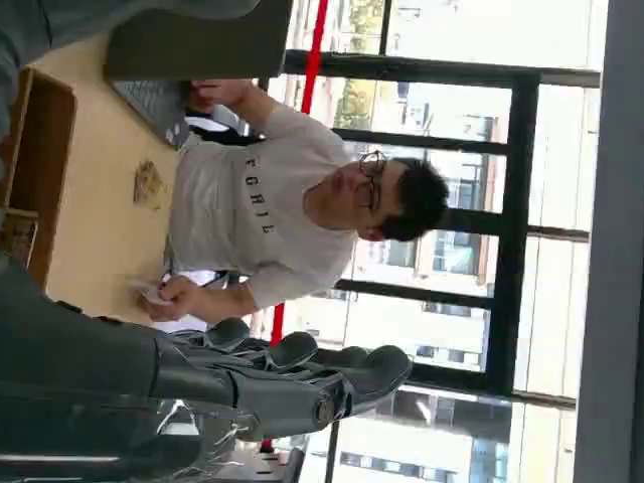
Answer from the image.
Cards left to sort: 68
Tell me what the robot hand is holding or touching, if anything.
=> Possibly something clear and shiny; it's hard to tell.
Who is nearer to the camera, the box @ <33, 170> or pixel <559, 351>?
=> The box @ <33, 170>.
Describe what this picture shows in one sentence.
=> In a view turned on its side, a person with glasses and a light printed T-shirt sits at a wooden table with a laptop in front of large windows, with dark robotic hands in the foreground.
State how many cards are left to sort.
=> There are 68 cards left to sort.
